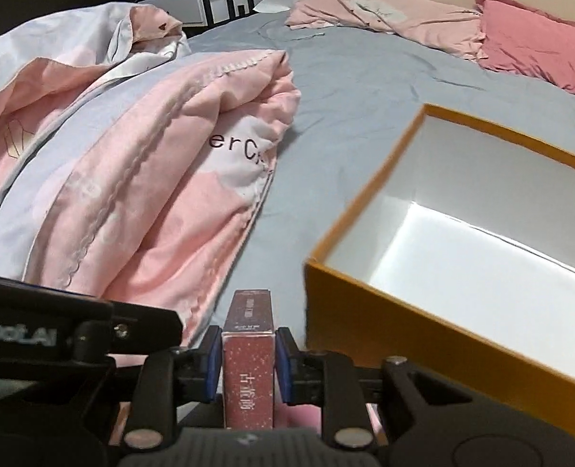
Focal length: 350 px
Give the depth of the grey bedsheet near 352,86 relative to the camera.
58.9 centimetres.
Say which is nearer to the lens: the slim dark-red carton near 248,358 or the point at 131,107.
It looks like the slim dark-red carton near 248,358 is nearer.
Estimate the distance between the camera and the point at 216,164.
The camera is 31.4 centimetres from the point at 216,164.
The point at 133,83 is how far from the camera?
The camera is 28.4 centimetres from the point at 133,83.
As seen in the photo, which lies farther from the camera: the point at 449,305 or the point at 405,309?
The point at 449,305.
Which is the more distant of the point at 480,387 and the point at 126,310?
The point at 480,387 is further.
